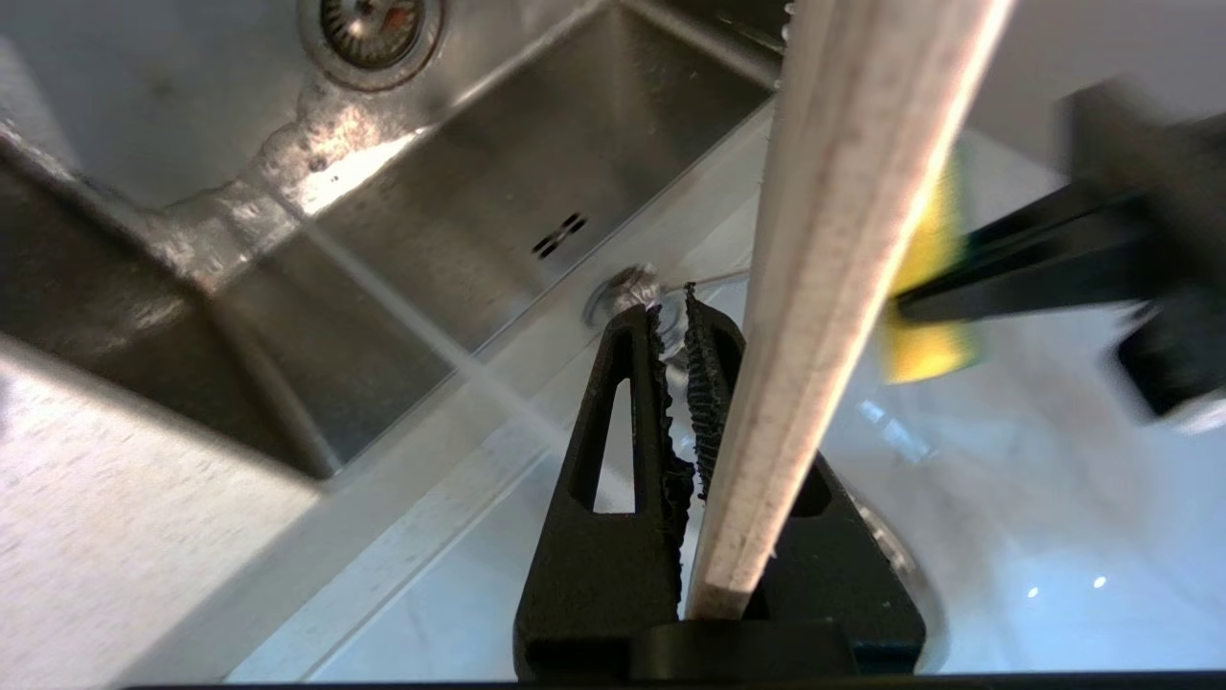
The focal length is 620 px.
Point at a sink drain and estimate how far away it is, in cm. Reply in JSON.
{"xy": [368, 36], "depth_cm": 45.9}
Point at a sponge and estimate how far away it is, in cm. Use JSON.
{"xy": [930, 348], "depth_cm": 21.2}
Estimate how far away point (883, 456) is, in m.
0.50
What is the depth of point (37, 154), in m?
0.36
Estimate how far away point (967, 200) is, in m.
0.61
